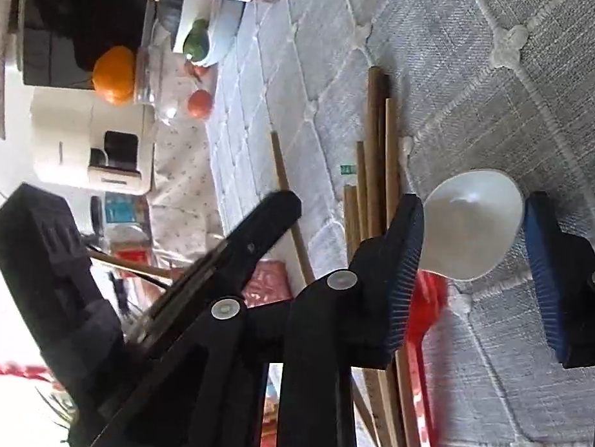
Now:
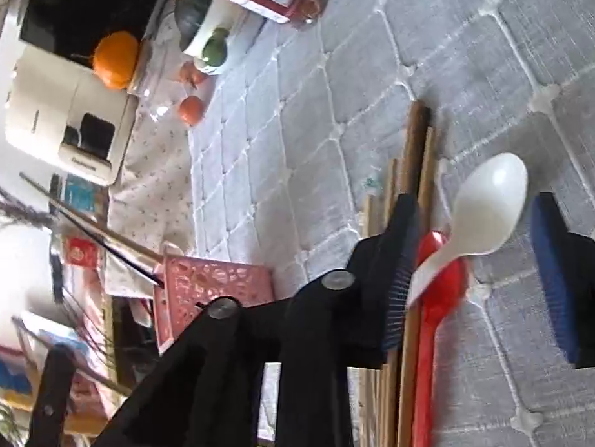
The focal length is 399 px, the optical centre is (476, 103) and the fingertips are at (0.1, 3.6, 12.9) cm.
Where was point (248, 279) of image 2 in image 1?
[259, 277]
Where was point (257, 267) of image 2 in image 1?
[269, 263]
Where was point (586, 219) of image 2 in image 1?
[578, 216]
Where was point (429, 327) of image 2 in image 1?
[416, 337]
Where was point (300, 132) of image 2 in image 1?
[283, 115]
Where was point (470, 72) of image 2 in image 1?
[423, 22]
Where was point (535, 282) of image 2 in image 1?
[519, 297]
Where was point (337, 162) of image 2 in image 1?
[314, 145]
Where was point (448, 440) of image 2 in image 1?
out of view
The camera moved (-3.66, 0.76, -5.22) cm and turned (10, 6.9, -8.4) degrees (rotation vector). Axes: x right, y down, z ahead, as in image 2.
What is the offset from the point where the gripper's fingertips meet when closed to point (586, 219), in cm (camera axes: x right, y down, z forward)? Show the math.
Match in image 1: (578, 216)
Lens distortion: small
Corrected for the turn = (578, 216) rotated by (-10, -6.9, 8.4) degrees = (510, 304)
Parallax in y = 304 - 219 = 85 px
Pixels from centre = 304 - 103 = 201 px
Depth = (focal length × move down - pixels from centre × move ahead) / parallax = (399 × 0.76 - 201 × (-5.22)) / 85 = (303.24 - (-1049.22)) / 85 = 1352.46 / 85 = 15.9 cm
Right of the camera ≈ 4.7 cm
Down from the camera ≈ 4.9 cm
Offset = (right, down, depth) - fingertips = (4.7, 4.9, 15.9) - (0.1, 3.6, 12.9) = (4.6, 1.3, 3.0) cm
If I closed now, would that point be between the fingertips? no
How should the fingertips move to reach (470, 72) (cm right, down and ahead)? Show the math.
Match in image 1: (423, 22)
Lens distortion: small
Corrected for the turn = (423, 22) rotated by (-10, -6.9, 8.4) degrees = (382, 81)
Parallax in x = 382 - 470 = -88 px
Pixels from centre = 382 - 476 = -94 px
Depth = (focal length × move right - pixels from centre × move ahead) / parallax = (399 × (-3.66) - (-94) × (-5.22)) / (-88) = (-1460.34 - 490.68) / (-88) = -1951.02 / (-88) = 22.2 cm
Right of the camera = (x - centre x) × depth / focal length = (470 - 476) × 22.2 / 399 = -0.3 cm
Down from the camera = (y - centre y) × depth / focal length = (72 - 103) × 22.2 / 399 = -1.7 cm
Offset = (right, down, depth) - fingertips = (-0.3, -1.7, 22.2) - (0.1, 3.6, 12.9) = (-0.4, -5.3, 9.3) cm
If I closed now, would that point be between the fingertips? no
